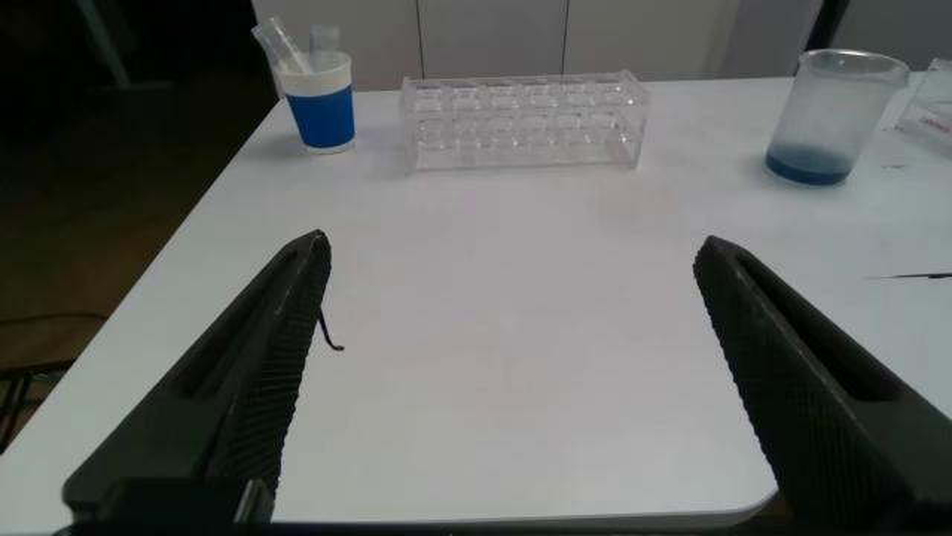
how wide the blue-and-white paper cup located at (x=319, y=94) is? Tell me briefly. To fit around the blue-and-white paper cup located at (x=319, y=94), the fingers should spread 64 millimetres.
The blue-and-white paper cup located at (x=319, y=94): how long? Tell me briefly. End to end, the blue-and-white paper cup located at (x=319, y=94) spans about 105 millimetres.
